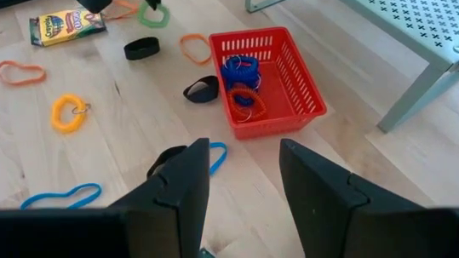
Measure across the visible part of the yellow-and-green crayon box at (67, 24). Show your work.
True size ≈ 11.3 cm
Edges: (30, 34), (100, 16)
Apparent size = √((100 - 30)² + (34 - 16)²) = 72 px
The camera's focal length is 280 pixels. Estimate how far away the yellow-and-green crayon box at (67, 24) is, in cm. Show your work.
Depth = focal length × true size / apparent size = 280 × 11.3 / 72 = 43.9 cm
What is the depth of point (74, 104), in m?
0.375
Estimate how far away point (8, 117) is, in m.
0.362
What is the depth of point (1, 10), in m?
0.489
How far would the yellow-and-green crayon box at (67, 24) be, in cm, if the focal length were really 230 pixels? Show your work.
Depth = focal length × true size / apparent size = 230 × 11.3 / 72 = 36.1 cm
